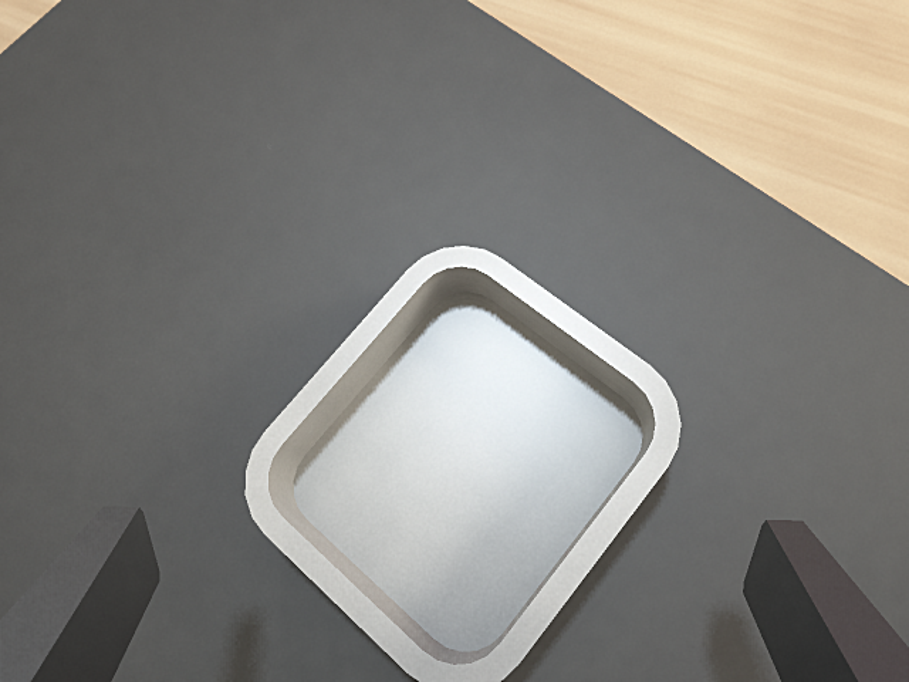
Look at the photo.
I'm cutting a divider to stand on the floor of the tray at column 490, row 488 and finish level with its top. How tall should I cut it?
1.6 cm
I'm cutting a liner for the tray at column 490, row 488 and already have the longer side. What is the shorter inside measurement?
5.9 cm
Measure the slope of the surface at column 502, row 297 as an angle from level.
89°
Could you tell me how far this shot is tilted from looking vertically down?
18°
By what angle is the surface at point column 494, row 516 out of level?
0°
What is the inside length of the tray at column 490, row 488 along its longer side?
6.7 cm
